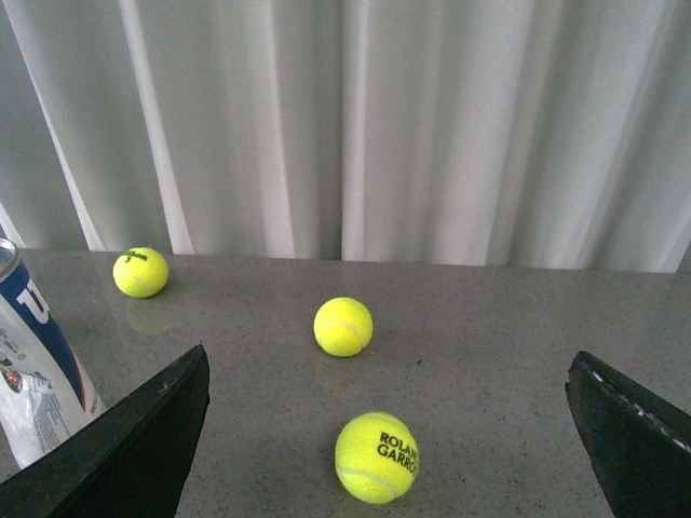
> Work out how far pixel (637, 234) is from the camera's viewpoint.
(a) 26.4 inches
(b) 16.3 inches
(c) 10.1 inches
a
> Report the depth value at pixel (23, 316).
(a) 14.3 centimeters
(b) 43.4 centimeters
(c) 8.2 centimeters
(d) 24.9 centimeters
d
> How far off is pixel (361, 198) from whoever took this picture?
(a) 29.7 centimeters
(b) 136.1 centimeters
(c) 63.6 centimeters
c
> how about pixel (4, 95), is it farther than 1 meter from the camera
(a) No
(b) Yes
a
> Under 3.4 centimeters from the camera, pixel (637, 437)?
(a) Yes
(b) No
b
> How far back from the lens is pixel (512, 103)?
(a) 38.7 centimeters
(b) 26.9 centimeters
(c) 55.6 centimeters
c
